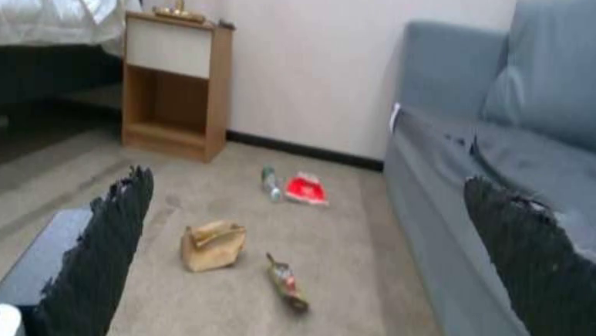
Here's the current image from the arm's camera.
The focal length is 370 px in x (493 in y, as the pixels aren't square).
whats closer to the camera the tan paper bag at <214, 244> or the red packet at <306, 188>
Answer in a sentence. From the camera's viewpoint, the closer of the tan paper bag at <214, 244> and the red packet at <306, 188> is the tan paper bag.
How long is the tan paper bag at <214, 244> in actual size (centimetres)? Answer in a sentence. Along its longest axis, the tan paper bag at <214, 244> measures 16.9 cm.
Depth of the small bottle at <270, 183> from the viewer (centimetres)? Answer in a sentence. Looking through the camera, the small bottle at <270, 183> is about 142.5 cm away.
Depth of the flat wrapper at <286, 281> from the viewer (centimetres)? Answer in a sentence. The camera is separated from the flat wrapper at <286, 281> by 92.7 cm.
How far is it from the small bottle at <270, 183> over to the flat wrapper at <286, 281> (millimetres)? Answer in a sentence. distance from the small bottle at <270, 183> to the flat wrapper at <286, 281> is roughly 533 mm
